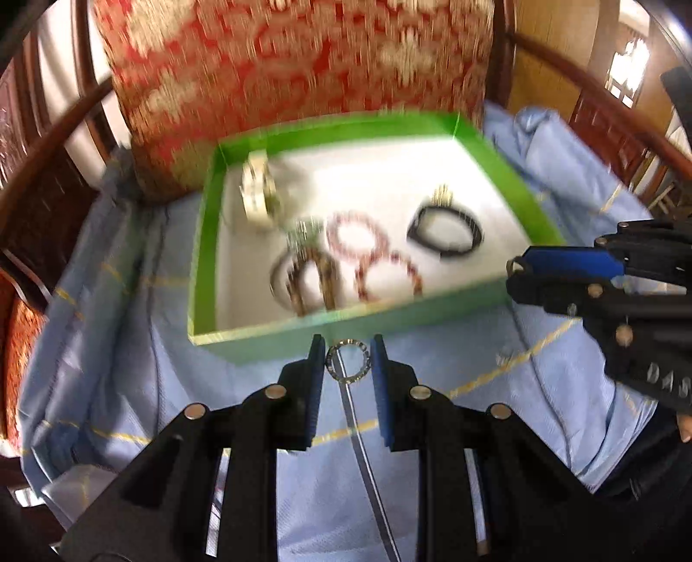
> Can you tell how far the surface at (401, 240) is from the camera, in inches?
9.4 inches
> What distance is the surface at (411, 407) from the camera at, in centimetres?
7.1 centimetres
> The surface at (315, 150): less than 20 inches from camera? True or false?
true
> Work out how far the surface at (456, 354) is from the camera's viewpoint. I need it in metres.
0.184 metres
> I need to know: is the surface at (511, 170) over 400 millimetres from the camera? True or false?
false
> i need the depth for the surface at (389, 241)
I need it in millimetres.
239 millimetres
